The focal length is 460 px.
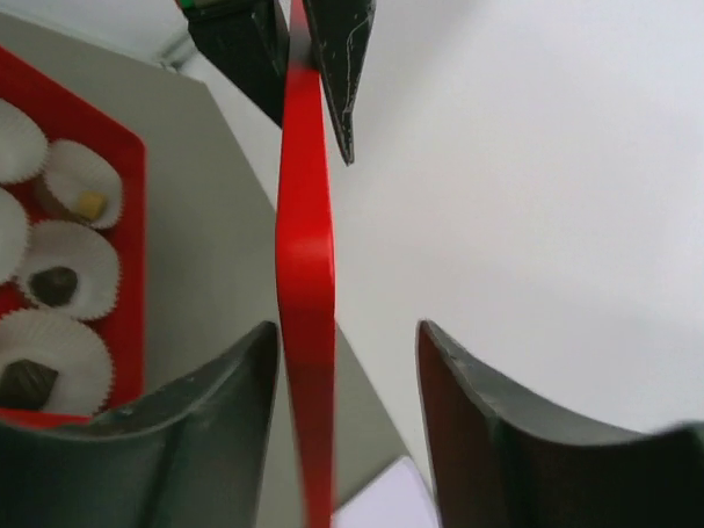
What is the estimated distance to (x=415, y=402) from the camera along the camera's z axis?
0.676 meters

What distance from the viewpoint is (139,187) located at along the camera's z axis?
37.0cm

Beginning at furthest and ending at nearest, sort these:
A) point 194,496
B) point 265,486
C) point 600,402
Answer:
point 600,402 > point 265,486 > point 194,496

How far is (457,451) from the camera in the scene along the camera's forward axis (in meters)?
0.090

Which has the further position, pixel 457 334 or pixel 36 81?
pixel 457 334

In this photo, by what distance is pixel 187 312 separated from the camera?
42.6cm

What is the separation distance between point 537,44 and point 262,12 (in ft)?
1.665

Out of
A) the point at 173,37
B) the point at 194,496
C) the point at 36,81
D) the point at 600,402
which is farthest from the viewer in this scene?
the point at 173,37

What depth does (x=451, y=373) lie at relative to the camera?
0.098 metres

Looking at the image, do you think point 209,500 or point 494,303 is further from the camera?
point 494,303

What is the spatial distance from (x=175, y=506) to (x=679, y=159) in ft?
2.084

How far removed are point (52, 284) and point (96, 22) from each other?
0.411m

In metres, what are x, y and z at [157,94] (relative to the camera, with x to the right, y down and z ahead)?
(-0.240, -0.208, 0.561)

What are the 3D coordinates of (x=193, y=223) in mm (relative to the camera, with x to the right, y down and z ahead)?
(-174, -44, 499)

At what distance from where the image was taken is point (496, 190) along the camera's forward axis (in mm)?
593

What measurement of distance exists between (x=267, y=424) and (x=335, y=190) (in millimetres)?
556

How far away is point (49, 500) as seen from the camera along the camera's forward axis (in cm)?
4.1

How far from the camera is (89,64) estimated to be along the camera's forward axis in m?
0.479

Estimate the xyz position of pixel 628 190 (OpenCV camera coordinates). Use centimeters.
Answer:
(33.7, -8.9, 54.5)

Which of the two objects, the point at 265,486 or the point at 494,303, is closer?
the point at 265,486

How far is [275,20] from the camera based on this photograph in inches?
6.60

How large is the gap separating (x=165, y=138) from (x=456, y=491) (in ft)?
1.765

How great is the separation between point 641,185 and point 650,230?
0.056 meters
